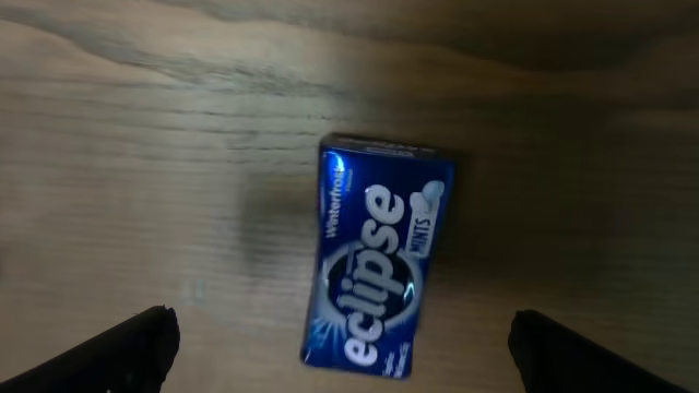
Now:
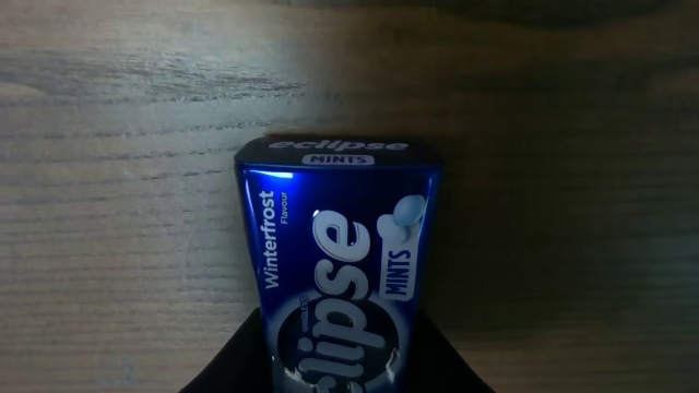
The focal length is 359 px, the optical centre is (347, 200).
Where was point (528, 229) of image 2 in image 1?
[512, 219]
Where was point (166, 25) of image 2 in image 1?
[268, 43]
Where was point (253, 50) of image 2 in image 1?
[324, 65]
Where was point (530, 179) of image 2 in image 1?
[516, 180]
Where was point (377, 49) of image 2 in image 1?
[411, 72]
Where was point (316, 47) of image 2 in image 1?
[368, 67]
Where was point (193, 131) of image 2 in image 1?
[273, 117]
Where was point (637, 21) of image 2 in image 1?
[601, 70]
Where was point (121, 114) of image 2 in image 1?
[225, 100]
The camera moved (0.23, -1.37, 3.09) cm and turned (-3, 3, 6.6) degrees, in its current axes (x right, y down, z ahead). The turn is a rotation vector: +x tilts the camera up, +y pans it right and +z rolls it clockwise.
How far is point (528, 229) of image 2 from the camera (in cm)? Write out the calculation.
Same point in image 1: (512, 219)
Lens distortion: small
Corrected for the turn = (512, 219) rotated by (3, -3, -6.6) degrees = (490, 182)
Parallax in y = 182 - 229 = -47 px
Pixels from centre = 182 - 200 = -18 px
Depth = (focal length · move down - pixels from centre · move ahead) / parallax = (359 · (-1.37) - (-18) · 3.09) / (-47) = (-491.83 - (-55.62)) / (-47) = -436.21 / (-47) = 9.3 cm
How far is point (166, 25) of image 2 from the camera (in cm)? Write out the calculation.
Same point in image 1: (268, 43)
Lens distortion: small
Corrected for the turn = (268, 43) rotated by (3, -3, -6.6) degrees = (226, 29)
Parallax in x = 226 - 166 = 60 px
Pixels from centre = 226 - 347 = -121 px
Depth = (focal length · move right - pixels from centre · move ahead) / parallax = (359 · 0.23 - (-121) · 3.09) / 60 = (82.57 - (-373.89)) / 60 = 456.46 / 60 = 7.6 cm
